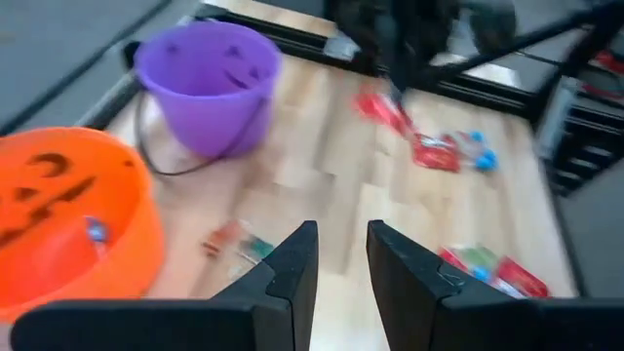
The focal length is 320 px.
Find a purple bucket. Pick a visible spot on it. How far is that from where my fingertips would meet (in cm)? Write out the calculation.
Where the fingertips would meet: at (344, 233), depth ≈ 11.0 cm
Purple bucket: at (207, 64), depth ≈ 49.7 cm
Forward = object depth - fingertip depth = 49.7 - 11.0 = 38.7 cm
Right of the fingertips ≈ -18.0 cm
Down from the fingertips ≈ -19.9 cm
Total distance = √(forward² + right² + down²) = √(38.7² + (-18.0)² + (-19.9)²) = 47.1 cm
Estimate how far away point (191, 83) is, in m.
0.496
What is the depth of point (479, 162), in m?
0.546
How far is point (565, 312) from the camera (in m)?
0.035
